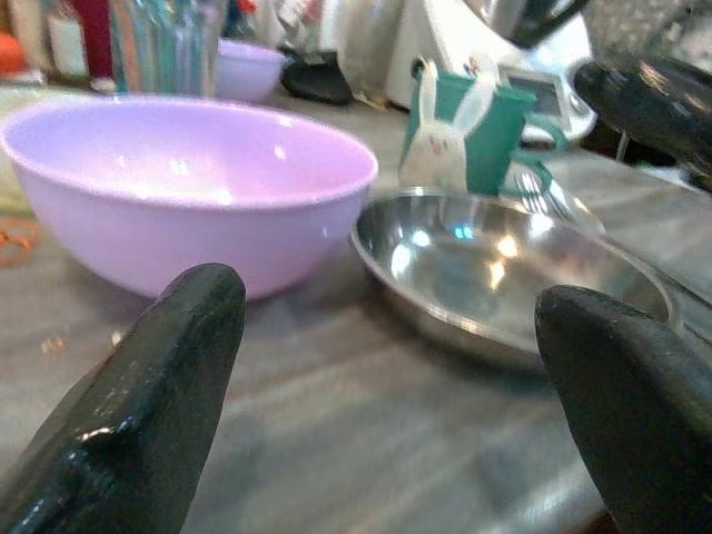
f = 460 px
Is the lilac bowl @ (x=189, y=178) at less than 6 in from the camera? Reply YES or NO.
NO.
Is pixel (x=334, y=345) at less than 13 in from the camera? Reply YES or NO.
YES.
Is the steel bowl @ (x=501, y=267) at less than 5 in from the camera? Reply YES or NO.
NO.
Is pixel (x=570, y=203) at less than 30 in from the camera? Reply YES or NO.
YES.
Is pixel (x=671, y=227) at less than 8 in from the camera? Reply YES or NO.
NO.
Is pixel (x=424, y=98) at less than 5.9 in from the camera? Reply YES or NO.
NO.
